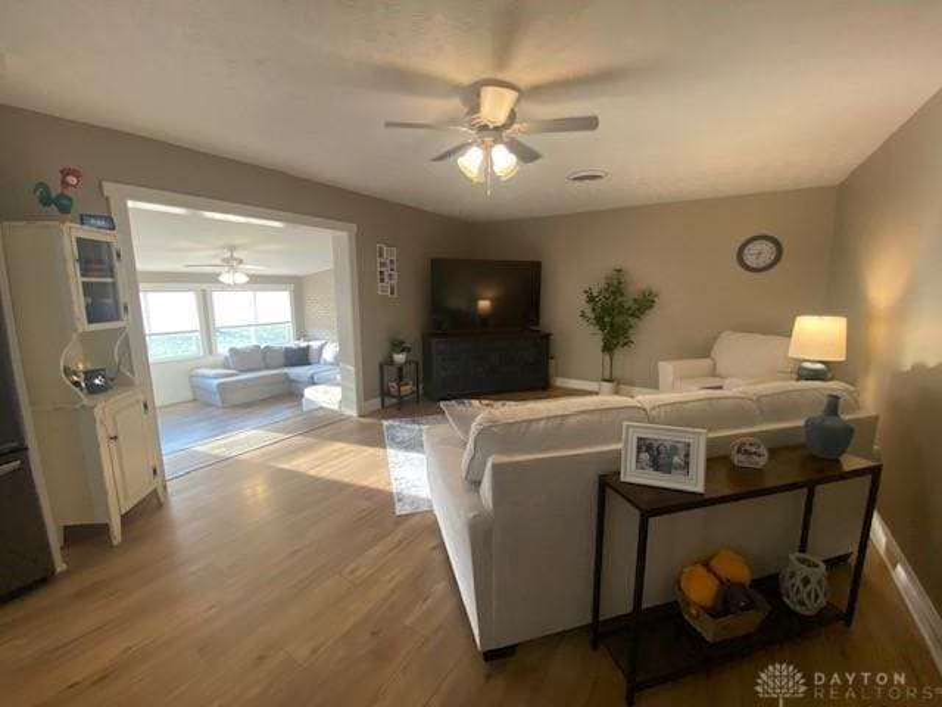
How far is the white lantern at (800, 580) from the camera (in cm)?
157.5
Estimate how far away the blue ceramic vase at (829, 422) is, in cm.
153.9
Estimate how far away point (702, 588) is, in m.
1.51
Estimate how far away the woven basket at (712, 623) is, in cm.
145.4
